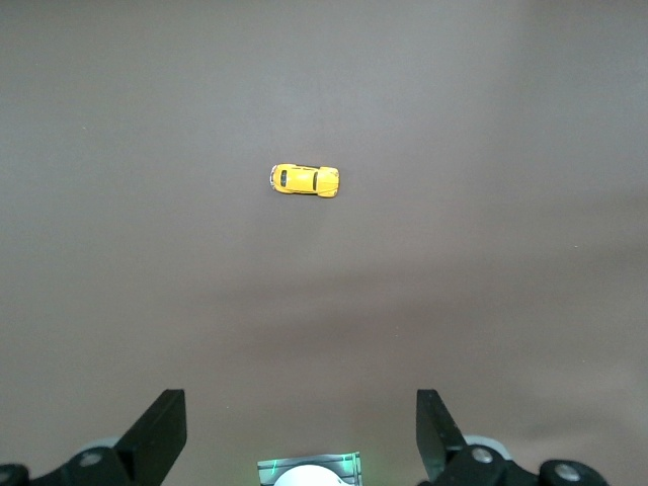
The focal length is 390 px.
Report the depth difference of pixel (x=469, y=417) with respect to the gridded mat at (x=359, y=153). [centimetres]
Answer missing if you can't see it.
missing

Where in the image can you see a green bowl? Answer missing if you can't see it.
missing

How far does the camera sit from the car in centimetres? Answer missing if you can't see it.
roughly 62.4cm

